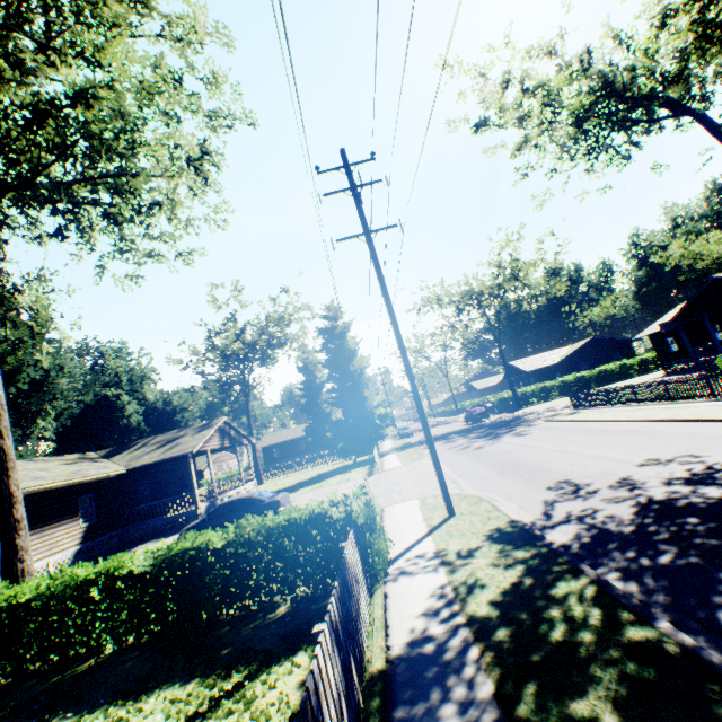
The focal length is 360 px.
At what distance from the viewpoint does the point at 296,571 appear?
23.1 feet

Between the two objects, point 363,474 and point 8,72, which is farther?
point 363,474

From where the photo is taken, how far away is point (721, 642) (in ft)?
12.2

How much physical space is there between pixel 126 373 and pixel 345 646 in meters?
64.8

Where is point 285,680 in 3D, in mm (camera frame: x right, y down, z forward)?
(-1027, 4378, 4941)

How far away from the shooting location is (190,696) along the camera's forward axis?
528 cm

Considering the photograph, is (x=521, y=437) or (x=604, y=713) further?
(x=521, y=437)

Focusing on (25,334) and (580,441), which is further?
(580,441)

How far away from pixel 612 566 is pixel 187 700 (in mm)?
6583

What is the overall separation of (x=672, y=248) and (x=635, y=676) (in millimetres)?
87929

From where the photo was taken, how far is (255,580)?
274 inches

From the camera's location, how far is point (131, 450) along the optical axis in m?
26.1

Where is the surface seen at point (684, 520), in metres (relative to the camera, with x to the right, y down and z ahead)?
(5.73, 2.83, 6.39)

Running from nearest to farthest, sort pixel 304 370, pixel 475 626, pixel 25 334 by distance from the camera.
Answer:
pixel 475 626
pixel 25 334
pixel 304 370

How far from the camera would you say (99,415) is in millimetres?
52281

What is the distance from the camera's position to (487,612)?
514 centimetres

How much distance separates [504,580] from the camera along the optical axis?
5863 millimetres

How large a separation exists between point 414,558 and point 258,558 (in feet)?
10.6

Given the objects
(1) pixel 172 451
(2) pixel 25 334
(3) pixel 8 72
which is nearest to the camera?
(3) pixel 8 72

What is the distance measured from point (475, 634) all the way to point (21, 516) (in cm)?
1239

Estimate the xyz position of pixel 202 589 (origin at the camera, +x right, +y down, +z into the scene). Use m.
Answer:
(-3.12, 4.49, 7.10)

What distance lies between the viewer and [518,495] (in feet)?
34.4

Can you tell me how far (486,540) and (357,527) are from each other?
276 cm
